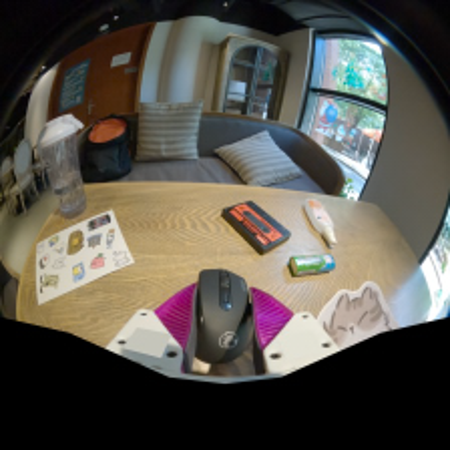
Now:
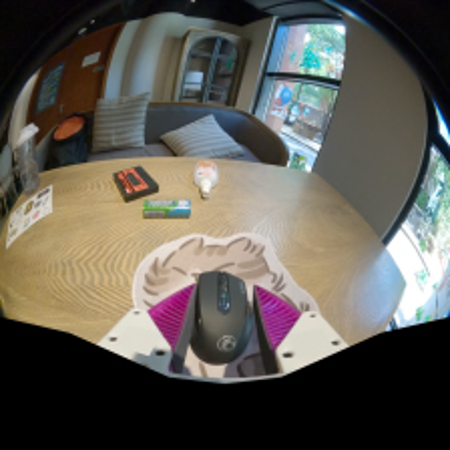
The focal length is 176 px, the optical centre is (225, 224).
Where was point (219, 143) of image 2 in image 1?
[280, 163]
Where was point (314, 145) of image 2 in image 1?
[362, 169]
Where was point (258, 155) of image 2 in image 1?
[313, 178]
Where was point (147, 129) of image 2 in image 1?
[201, 141]
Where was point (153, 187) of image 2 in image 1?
[287, 236]
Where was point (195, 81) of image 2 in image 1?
[238, 91]
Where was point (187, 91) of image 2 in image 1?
[231, 101]
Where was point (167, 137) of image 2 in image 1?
[224, 152]
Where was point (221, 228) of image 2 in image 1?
[353, 280]
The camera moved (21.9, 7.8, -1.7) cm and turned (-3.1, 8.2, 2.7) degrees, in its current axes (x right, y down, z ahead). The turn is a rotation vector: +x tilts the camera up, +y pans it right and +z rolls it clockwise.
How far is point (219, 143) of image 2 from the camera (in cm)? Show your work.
In image 1: (280, 163)
Lens distortion: too large to triangulate
Depth ≈ 108.9 cm
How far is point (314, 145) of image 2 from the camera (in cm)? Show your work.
In image 1: (362, 169)
Lens distortion: too large to triangulate
Depth ≈ 128.2 cm
